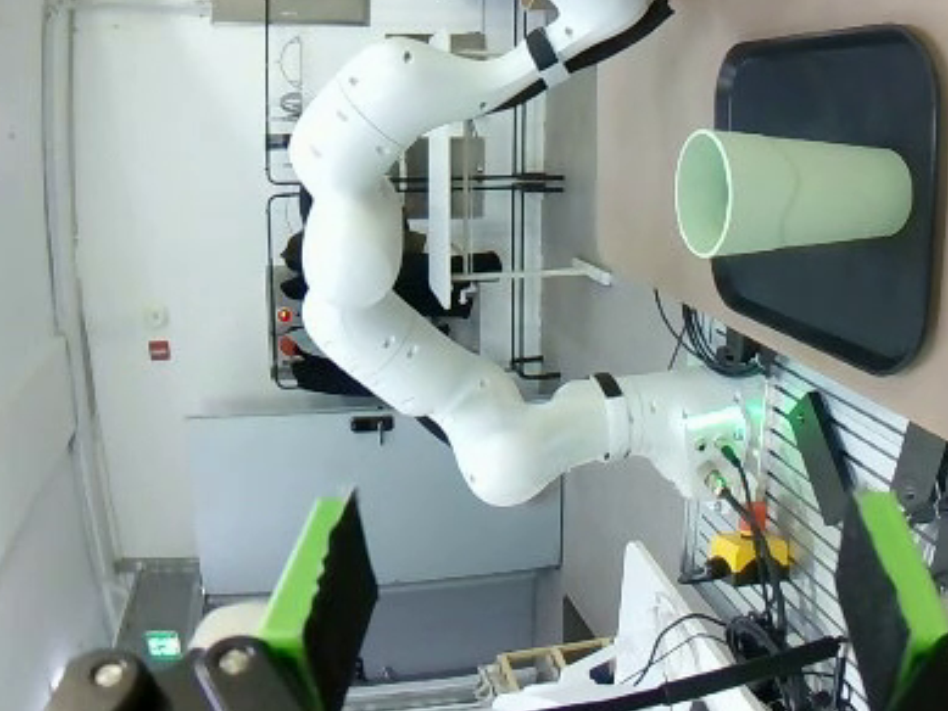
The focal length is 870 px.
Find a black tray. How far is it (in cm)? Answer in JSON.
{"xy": [856, 86], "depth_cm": 66.0}
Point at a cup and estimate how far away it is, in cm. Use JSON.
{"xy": [754, 191], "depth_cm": 55.1}
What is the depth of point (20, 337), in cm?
337.7
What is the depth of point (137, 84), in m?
4.060
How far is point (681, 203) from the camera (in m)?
0.623
